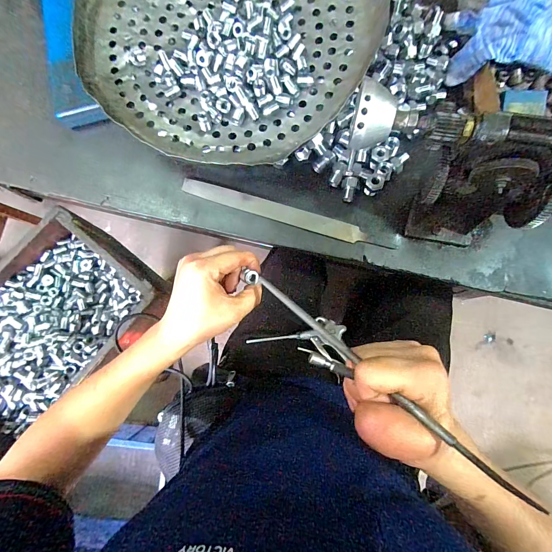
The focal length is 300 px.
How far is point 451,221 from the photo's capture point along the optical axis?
15.41 inches

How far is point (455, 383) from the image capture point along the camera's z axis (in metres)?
0.950

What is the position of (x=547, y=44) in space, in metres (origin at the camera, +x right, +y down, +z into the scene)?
(0.343, -0.292, 0.384)

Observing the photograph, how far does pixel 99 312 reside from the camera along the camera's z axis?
0.526m

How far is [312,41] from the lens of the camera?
0.396 meters

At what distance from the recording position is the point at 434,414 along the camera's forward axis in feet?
0.609

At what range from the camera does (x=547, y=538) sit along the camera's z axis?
23.3cm

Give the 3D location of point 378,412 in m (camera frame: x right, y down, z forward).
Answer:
(0.064, 0.085, 0.189)

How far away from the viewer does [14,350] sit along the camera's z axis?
484 millimetres

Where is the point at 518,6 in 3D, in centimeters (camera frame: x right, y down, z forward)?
(29.4, -32.7, 36.9)

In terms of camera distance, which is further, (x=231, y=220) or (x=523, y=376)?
(x=523, y=376)

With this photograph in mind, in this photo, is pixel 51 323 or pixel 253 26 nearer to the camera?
pixel 253 26

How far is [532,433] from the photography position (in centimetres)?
89.8

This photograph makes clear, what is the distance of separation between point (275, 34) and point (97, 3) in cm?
25.0

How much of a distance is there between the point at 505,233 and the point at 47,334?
0.688 metres

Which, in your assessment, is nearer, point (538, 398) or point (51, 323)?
point (51, 323)

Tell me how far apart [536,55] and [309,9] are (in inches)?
11.66

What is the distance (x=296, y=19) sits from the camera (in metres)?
0.401

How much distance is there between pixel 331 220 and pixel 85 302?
441mm

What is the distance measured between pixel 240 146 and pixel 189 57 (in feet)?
0.411

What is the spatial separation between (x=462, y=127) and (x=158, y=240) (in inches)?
39.09

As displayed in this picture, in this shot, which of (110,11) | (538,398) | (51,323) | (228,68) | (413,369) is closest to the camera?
(413,369)

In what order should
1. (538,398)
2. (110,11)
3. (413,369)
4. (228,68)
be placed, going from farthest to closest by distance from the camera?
1. (538,398)
2. (110,11)
3. (228,68)
4. (413,369)
